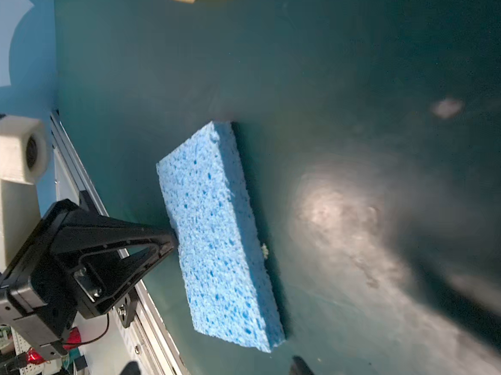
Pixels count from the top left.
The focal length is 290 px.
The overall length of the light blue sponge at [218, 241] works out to 11.6 centimetres.
